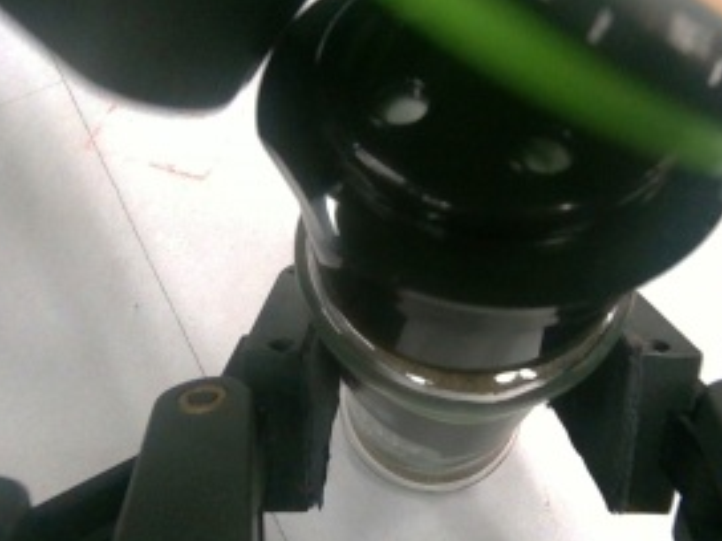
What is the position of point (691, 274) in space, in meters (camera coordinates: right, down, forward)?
(0.090, 0.001, 0.152)

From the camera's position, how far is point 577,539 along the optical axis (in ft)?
0.404

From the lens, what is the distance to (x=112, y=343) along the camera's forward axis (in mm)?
152

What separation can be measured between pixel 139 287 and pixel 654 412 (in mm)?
133

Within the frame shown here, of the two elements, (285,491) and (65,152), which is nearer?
(285,491)

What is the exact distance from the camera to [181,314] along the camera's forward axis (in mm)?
155

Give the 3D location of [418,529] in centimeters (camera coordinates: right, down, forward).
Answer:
(1.3, 5.7, 12.6)

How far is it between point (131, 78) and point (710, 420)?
0.228 ft

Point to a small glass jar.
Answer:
[455,401]

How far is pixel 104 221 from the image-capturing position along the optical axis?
0.170 metres

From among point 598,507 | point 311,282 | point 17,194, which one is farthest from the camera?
point 17,194

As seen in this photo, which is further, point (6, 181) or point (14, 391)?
point (6, 181)

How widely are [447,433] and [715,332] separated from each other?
107 mm

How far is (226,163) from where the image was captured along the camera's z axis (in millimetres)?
178

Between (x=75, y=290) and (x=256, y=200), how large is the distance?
5.4 cm

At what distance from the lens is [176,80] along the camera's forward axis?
0.056 m

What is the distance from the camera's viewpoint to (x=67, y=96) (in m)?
0.194

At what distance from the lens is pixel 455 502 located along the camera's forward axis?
12.8 centimetres
